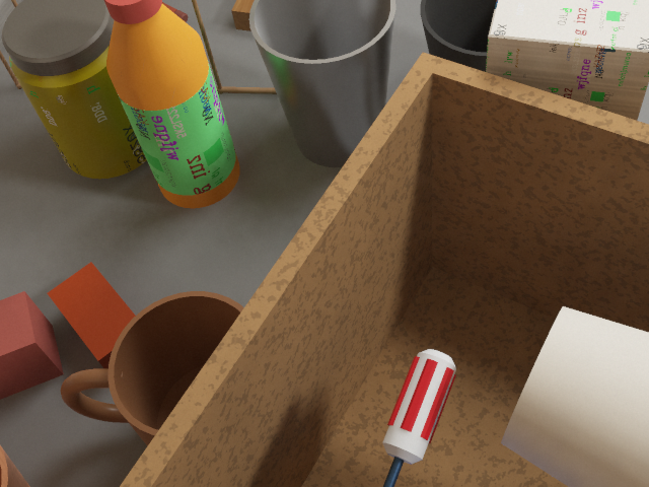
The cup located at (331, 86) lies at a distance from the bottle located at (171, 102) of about 9.3 centimetres.
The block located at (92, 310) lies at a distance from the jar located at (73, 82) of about 13.9 centimetres.
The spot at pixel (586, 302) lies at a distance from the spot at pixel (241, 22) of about 34.7 centimetres.
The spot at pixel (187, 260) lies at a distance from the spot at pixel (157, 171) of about 6.1 centimetres.
